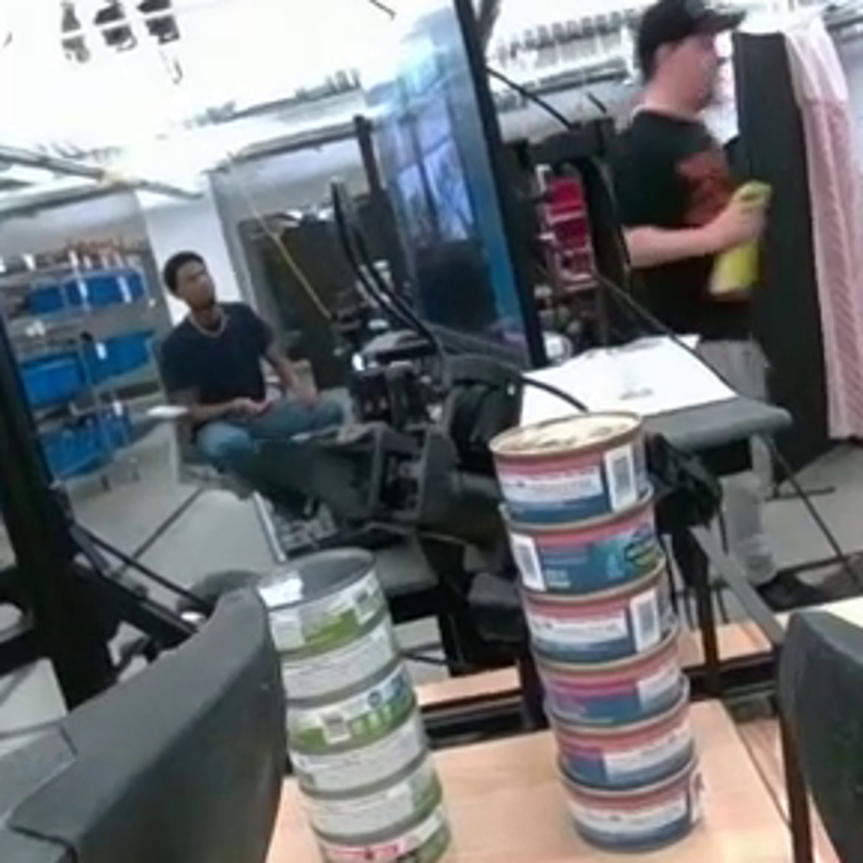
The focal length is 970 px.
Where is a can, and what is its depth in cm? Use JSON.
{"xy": [571, 461], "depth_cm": 50.3}
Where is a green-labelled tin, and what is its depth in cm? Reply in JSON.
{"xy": [338, 724], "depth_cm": 55.9}
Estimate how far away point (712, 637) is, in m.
0.812
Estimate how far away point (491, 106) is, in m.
0.964
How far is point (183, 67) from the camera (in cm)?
486.4
